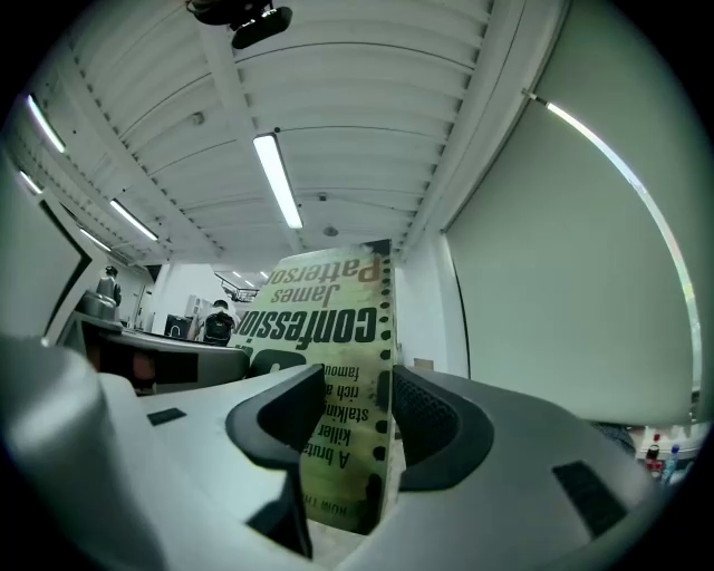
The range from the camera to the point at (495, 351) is one hundred nine centimetres.
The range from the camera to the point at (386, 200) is one hundred ninety-six centimetres.
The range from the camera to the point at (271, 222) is two hundred thirty-five centimetres.
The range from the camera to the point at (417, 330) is two hundred thirty centimetres.
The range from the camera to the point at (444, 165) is one hundred thirty-five centimetres.
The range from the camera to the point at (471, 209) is one hundred forty-two centimetres.
